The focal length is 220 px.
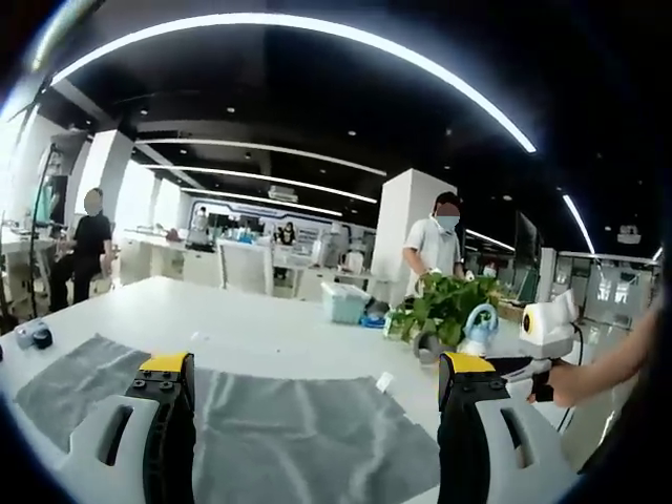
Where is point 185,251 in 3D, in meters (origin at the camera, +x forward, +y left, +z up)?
(2.412, 1.768, 0.044)

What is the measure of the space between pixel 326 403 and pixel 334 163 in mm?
4180

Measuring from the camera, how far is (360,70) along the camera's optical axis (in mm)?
1611

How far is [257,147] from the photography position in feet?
11.696

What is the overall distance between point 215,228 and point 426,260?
524.8 cm

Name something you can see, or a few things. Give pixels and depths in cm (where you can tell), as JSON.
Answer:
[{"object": "blue-and-white bottle", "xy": [480, 322], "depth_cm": 54.1}, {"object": "white table", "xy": [263, 326], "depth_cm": 71.6}, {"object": "grey towel", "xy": [305, 431], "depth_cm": 27.0}, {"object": "clear storage box", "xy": [343, 301]}, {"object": "potted green plant", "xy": [436, 309], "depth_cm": 64.2}, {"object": "person", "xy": [436, 247], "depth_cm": 147.1}]

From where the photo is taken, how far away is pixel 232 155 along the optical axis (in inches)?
160.28

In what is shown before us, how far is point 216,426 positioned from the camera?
228mm

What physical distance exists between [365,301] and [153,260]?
322.4cm

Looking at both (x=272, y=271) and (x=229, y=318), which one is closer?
(x=229, y=318)

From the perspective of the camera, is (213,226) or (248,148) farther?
(213,226)

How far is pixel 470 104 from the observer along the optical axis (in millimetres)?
1552

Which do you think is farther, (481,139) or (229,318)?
(481,139)

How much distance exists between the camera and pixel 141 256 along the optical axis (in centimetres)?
233.4

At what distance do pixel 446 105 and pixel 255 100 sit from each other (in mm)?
2293

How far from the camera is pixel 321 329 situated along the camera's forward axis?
0.790m

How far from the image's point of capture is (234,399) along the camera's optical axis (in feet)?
1.016

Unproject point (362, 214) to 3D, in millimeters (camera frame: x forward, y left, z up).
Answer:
(6124, -1040, 1127)
